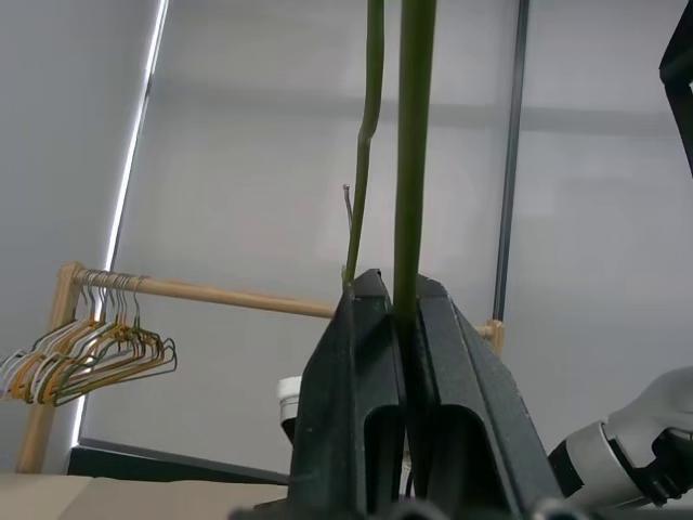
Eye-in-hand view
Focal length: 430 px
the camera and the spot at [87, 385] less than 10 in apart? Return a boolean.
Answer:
False
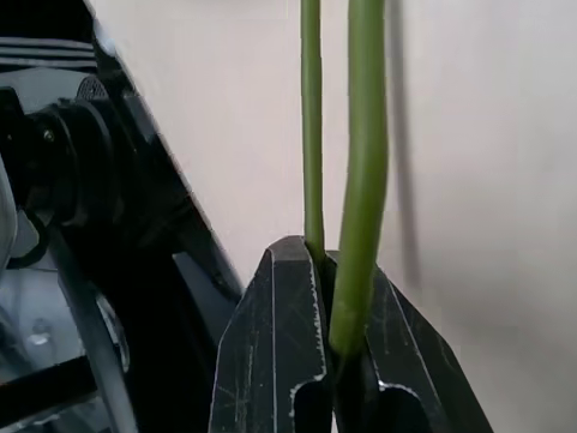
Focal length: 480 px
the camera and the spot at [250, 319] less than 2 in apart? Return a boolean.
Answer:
False
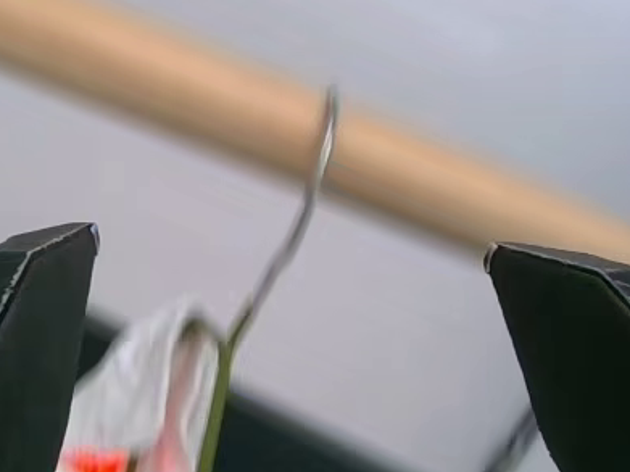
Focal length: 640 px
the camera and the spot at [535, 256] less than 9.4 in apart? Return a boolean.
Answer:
True
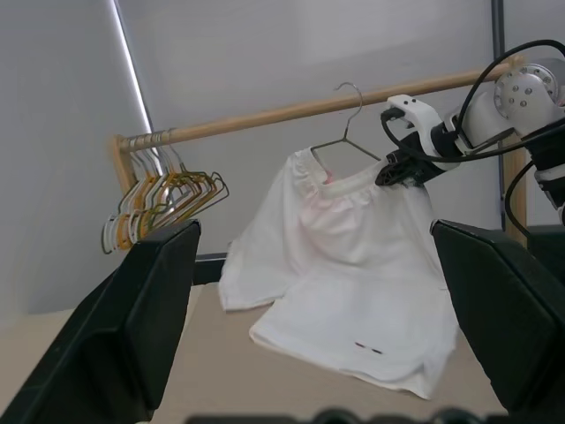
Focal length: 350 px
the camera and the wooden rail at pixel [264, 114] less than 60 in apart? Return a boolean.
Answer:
True
